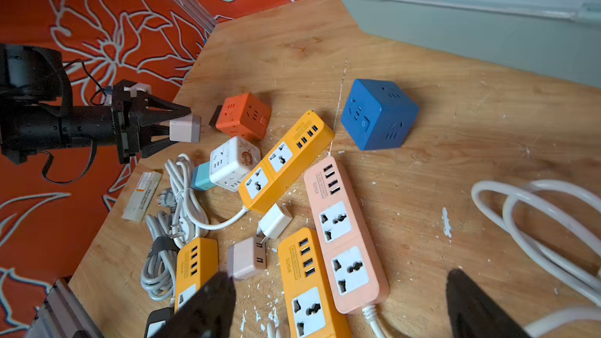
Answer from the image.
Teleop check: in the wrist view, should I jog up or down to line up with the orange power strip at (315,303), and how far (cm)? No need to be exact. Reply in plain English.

The orange power strip at (315,303) is 17 centimeters down.

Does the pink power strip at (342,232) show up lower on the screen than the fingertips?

No.

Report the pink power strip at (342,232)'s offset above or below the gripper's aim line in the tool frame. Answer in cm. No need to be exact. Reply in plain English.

In gripper coordinates, the vertical correction needed to align with the pink power strip at (342,232) is 12 centimeters down.

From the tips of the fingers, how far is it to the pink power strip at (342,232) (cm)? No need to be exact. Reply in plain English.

My estimate: 19 centimeters.

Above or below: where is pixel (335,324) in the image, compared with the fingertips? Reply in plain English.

Pixel (335,324) appears below the fingertips in the image.

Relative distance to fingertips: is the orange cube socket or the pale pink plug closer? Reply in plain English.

The nearer one: the orange cube socket.

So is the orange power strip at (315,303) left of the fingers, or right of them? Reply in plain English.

The answer is left.

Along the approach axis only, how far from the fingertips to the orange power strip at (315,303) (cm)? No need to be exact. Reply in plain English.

About 10 centimeters along the axis.

